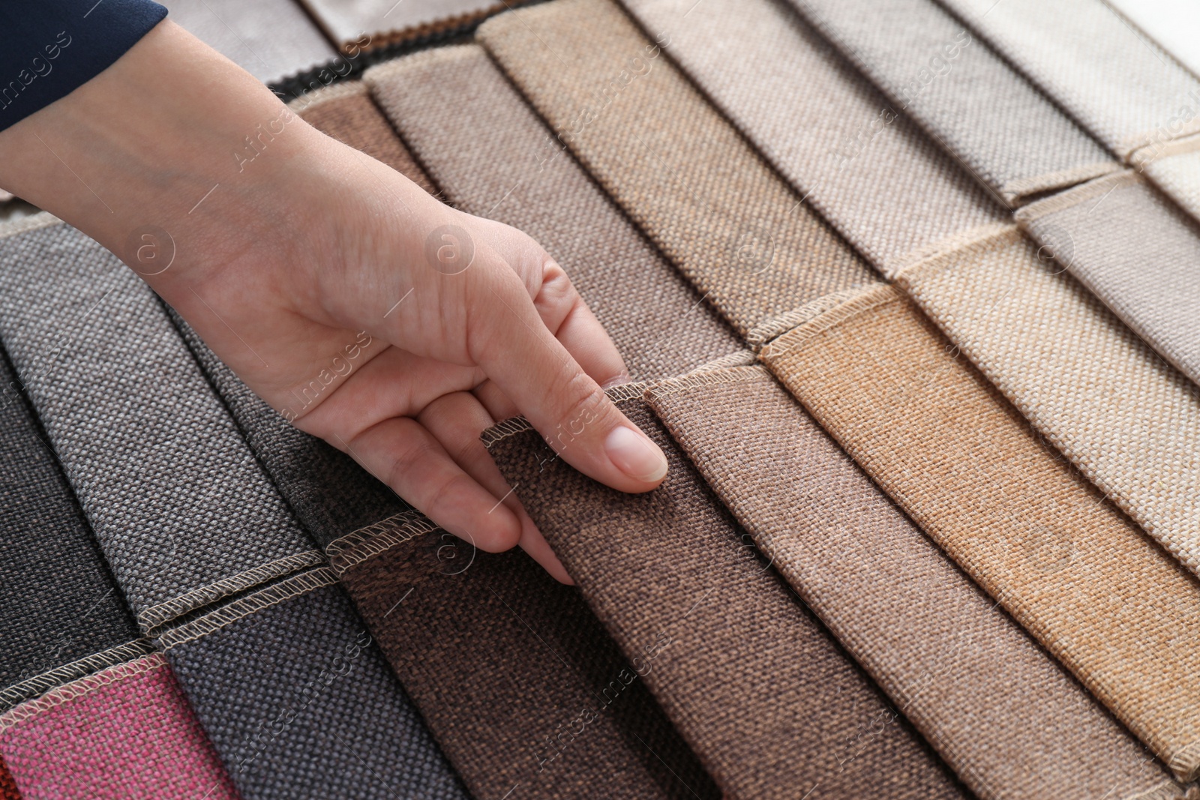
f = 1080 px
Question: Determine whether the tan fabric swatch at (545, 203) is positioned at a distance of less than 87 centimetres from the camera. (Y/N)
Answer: Y.

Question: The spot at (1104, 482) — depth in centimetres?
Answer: 28.6 centimetres.

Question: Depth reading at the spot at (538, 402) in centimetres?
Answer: 28.1 centimetres.

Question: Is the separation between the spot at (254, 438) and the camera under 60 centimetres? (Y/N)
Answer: Y.

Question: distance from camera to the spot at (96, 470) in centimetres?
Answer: 30.1 centimetres.

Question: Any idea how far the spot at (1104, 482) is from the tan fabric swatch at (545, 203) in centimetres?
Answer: 18.5 centimetres.

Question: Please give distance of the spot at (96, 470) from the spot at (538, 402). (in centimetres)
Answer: 12.7 centimetres.

